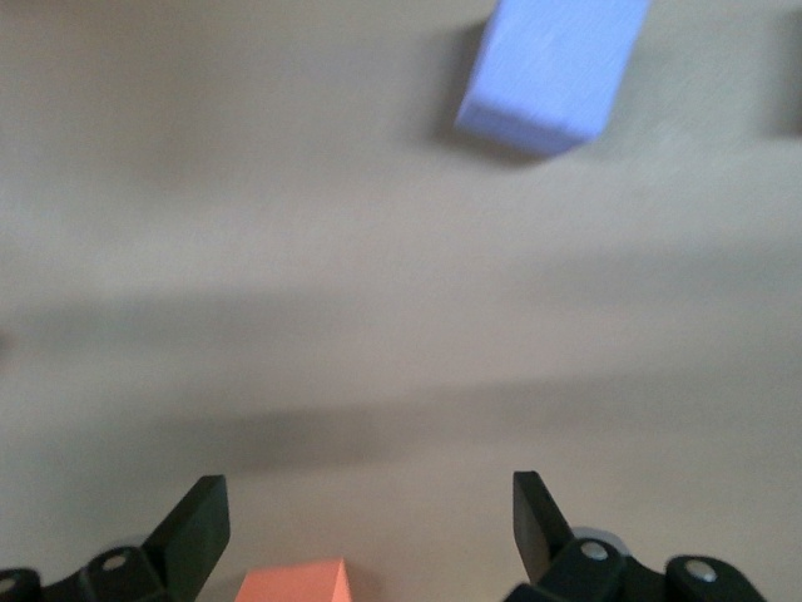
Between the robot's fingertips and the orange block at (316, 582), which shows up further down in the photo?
the orange block at (316, 582)

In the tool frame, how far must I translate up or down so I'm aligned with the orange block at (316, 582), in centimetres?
down by 12.3

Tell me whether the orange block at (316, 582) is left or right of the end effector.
left

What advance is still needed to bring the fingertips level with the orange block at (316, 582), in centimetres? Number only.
11.3

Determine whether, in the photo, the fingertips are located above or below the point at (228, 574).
above

